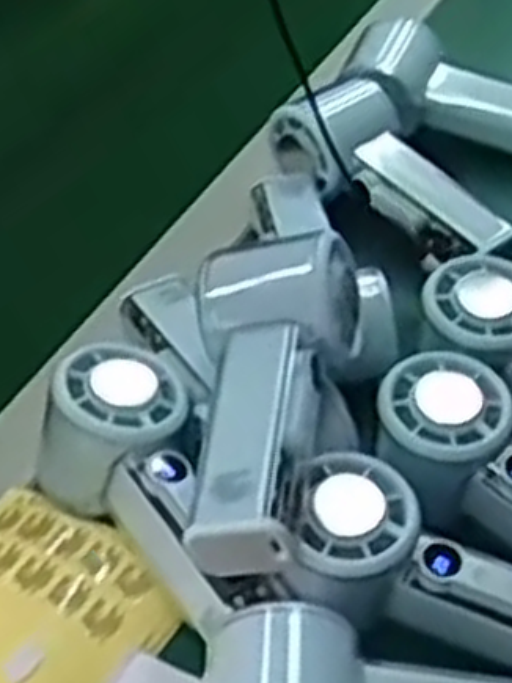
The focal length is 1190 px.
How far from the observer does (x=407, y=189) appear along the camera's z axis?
2.102 feet

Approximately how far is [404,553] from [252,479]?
0.234 feet

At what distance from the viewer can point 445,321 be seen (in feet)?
1.750

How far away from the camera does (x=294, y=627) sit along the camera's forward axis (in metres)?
0.413

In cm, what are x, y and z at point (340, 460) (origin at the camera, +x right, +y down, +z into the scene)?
(3.4, 4.8, 47.2)

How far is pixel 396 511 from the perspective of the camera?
465mm

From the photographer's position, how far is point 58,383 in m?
0.503

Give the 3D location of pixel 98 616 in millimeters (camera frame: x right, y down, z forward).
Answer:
(-63, 110, 474)

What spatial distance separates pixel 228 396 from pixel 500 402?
0.379 feet

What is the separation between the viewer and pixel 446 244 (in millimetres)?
628

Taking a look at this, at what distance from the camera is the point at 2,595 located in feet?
1.556

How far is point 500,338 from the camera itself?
1.745ft

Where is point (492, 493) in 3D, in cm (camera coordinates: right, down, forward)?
(9.9, 6.4, 49.1)

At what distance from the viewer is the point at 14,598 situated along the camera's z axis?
0.473 meters

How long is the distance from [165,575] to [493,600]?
0.133 meters
